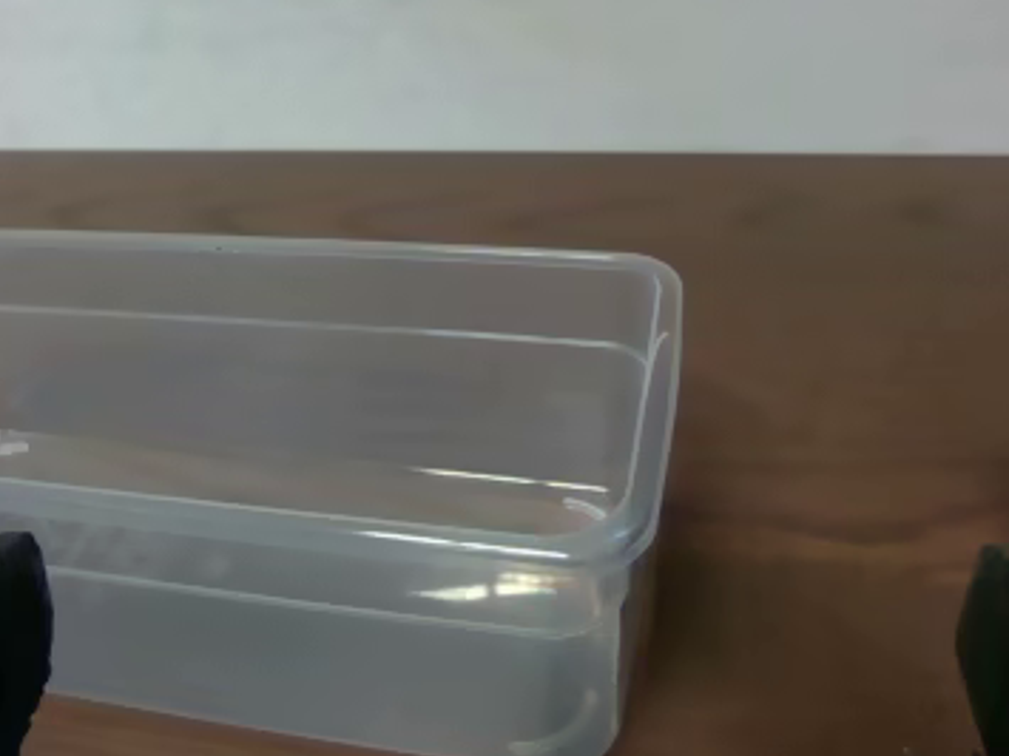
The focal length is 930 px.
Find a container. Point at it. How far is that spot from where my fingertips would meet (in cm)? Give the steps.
Where the fingertips would meet: pixel (501, 616), depth ≈ 9.5 cm
Container: pixel (319, 439), depth ≈ 35.9 cm
Forward = object depth − fingertip depth = 35.9 − 9.5 = 26.4 cm
Right of the fingertips ≈ -7.1 cm
Down from the fingertips ≈ 2.8 cm
Total distance = √(forward² + right² + down²) = √(26.4² + (-7.1)² + 2.8²) = 27.5 cm
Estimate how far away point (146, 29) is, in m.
0.641
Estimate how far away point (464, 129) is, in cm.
62.1
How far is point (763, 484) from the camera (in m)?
0.341
